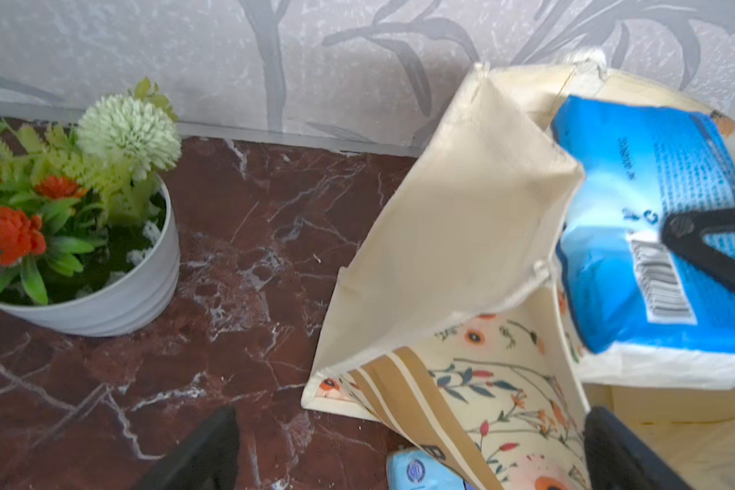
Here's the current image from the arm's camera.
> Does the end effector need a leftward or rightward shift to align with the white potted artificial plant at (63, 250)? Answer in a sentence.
The side of the gripper that the white potted artificial plant at (63, 250) is on is the left.
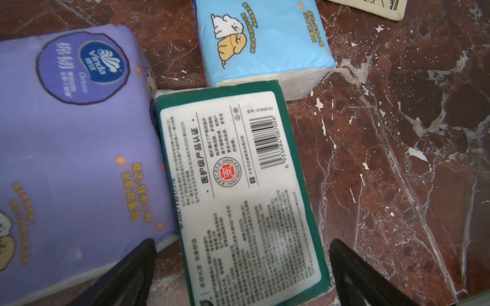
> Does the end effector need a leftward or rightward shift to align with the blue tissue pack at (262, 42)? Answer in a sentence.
The side of the gripper that the blue tissue pack at (262, 42) is on is the right.
